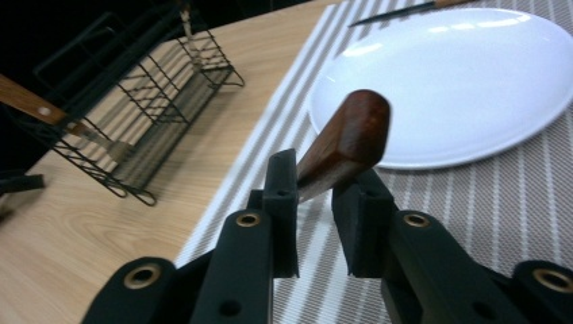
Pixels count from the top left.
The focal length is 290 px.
Question: How much is the distance from point <453, 168> to point <538, 108>, in cm?
Answer: 6.5 cm.

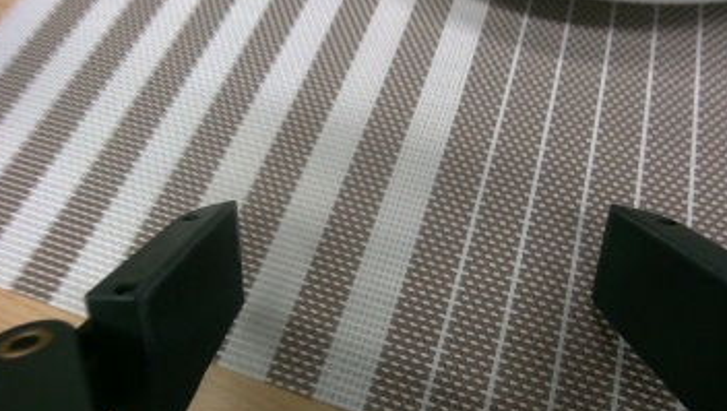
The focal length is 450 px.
Question: How much is the distance from point <573, 87> to point <250, 370>, in cm?
Answer: 11.3 cm.

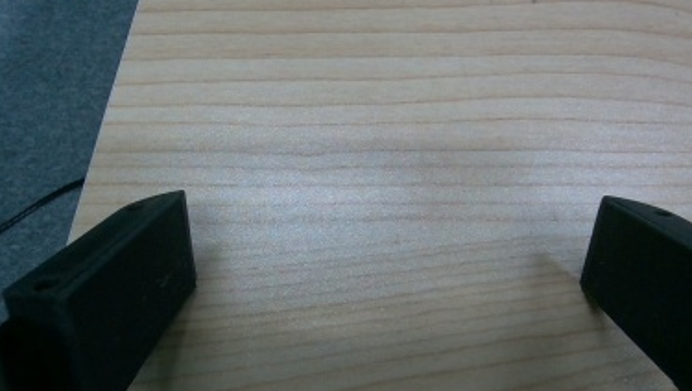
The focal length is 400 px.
Question: How much is the distance from point <539, 130> to point <539, 2>, in cm?
Answer: 5.3 cm.

